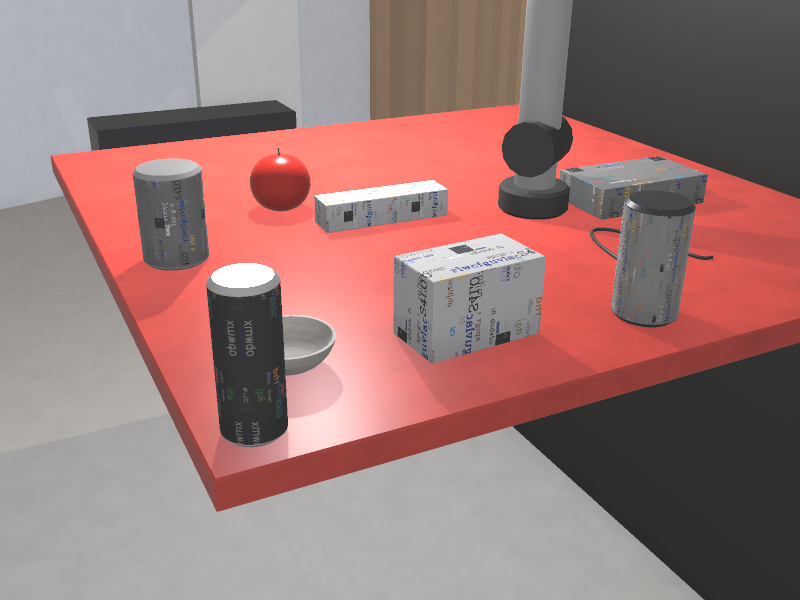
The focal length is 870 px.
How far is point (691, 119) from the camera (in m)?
1.37
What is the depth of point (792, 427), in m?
1.31
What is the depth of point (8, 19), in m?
3.22
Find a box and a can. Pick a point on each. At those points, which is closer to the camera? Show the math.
Box: pixel (467, 296), depth ≈ 77.4 cm
Can: pixel (248, 353), depth ≈ 62.4 cm
Comparison: 62.4 < 77.4
Closer to the camera: can
